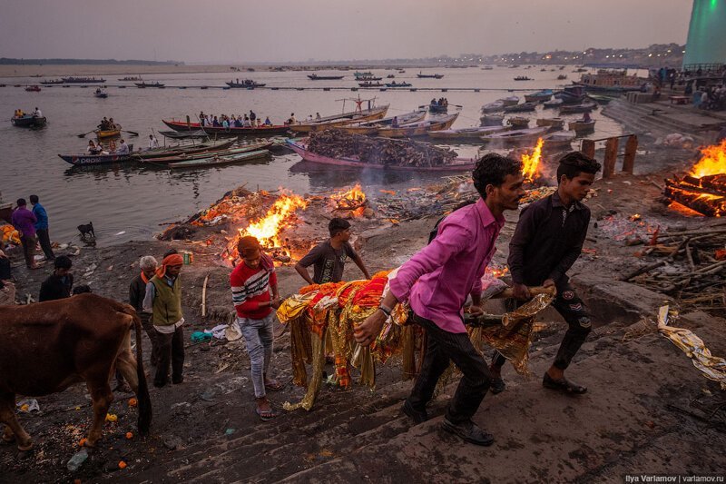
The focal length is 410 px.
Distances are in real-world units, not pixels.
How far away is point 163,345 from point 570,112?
5490 centimetres

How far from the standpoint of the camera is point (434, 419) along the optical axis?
10.2 feet

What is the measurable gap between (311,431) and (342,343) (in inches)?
31.3

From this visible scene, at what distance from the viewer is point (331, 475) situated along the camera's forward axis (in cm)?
259

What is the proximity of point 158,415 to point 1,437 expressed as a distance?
1474mm

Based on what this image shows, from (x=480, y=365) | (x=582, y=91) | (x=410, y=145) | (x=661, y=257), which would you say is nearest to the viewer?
(x=480, y=365)

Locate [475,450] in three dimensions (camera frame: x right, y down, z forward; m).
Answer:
(0.75, 1.39, 2.77)

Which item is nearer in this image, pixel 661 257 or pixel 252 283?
pixel 252 283

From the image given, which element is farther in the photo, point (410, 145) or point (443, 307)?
point (410, 145)

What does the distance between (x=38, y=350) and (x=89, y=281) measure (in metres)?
7.74

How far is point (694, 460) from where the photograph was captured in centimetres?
272

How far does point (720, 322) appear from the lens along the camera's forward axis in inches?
175

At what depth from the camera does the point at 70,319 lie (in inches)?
154

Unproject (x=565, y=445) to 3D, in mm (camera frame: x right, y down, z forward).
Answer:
(1384, 1387, 2828)

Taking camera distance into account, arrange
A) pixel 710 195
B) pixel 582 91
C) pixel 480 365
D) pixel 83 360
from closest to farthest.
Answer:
pixel 480 365
pixel 83 360
pixel 710 195
pixel 582 91

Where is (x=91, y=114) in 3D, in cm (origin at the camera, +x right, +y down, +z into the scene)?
(-3592, -1679, 5478)

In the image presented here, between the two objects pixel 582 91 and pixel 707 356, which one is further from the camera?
pixel 582 91

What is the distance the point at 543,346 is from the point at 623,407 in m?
1.81

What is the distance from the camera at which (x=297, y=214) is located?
50.6ft

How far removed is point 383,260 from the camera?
10016 millimetres

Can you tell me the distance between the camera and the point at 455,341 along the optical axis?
2.74m

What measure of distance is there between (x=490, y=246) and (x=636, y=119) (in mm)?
39176

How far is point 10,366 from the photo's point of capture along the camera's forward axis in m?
3.87
